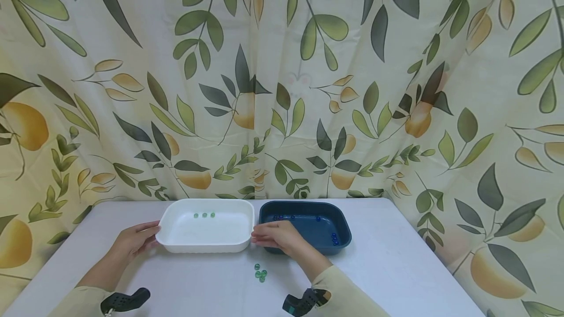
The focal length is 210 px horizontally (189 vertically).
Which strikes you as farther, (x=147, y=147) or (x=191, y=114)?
(x=147, y=147)

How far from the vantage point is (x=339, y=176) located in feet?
2.297

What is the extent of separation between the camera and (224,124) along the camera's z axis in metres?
0.544

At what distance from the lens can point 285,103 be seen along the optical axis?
54.0cm

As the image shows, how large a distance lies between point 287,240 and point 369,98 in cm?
44.1

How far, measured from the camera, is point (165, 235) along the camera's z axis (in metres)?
0.539

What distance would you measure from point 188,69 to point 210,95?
0.072 metres

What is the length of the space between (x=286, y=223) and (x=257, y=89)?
0.350m

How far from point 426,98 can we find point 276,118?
42.2 cm

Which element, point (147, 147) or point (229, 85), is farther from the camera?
point (147, 147)

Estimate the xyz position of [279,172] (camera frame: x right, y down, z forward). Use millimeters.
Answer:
(20, 47, 674)

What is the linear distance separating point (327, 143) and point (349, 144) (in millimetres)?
90

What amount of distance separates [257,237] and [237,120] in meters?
0.328

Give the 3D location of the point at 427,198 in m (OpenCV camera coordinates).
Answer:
(0.459, 0.131, 0.627)

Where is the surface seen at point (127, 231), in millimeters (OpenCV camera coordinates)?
(-330, 185, 480)

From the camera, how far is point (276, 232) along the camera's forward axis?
44.8 cm

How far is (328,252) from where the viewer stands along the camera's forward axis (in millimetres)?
573

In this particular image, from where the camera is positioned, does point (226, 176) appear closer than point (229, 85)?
No

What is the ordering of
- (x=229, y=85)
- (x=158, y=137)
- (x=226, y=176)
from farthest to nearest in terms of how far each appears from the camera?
(x=226, y=176) > (x=158, y=137) > (x=229, y=85)

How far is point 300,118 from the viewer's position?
559mm

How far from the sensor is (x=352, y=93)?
54.4 cm

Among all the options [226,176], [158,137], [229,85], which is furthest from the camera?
[226,176]

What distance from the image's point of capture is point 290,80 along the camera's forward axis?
0.505 m
